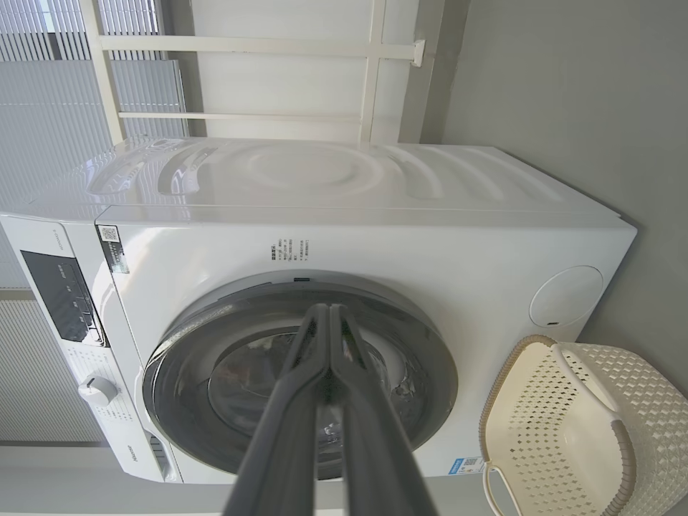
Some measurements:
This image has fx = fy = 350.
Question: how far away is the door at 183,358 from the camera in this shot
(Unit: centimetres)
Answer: About 43.3 centimeters.

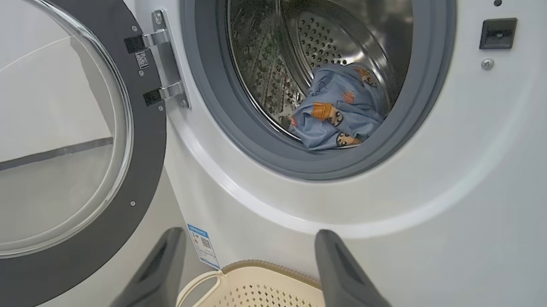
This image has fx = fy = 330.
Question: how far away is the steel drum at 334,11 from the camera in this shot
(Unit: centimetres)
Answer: About 64.8 centimeters.

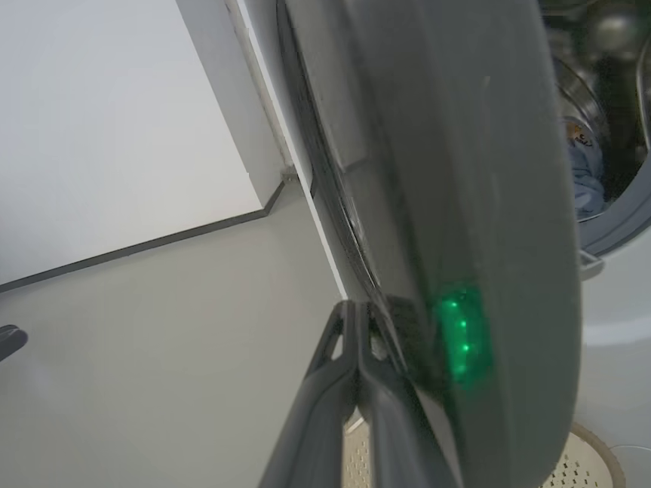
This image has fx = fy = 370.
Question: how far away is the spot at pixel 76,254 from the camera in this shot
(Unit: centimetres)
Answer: About 176.1 centimeters.

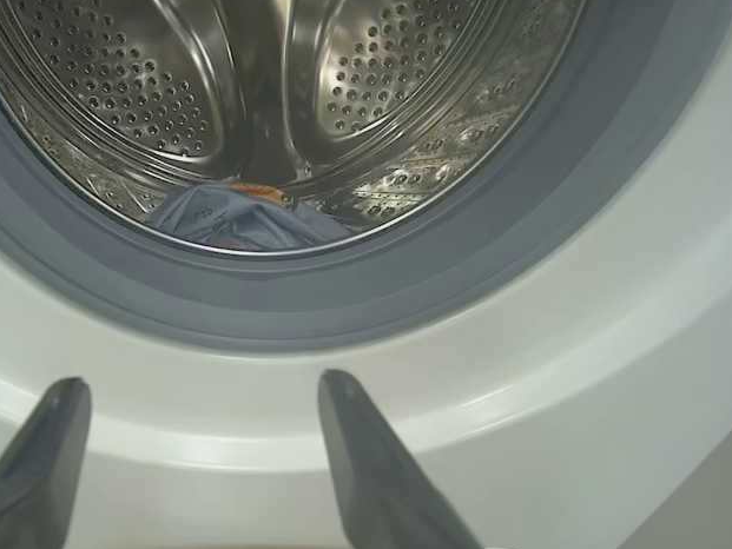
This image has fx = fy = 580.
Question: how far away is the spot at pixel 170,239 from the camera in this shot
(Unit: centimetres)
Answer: About 31.2 centimeters.

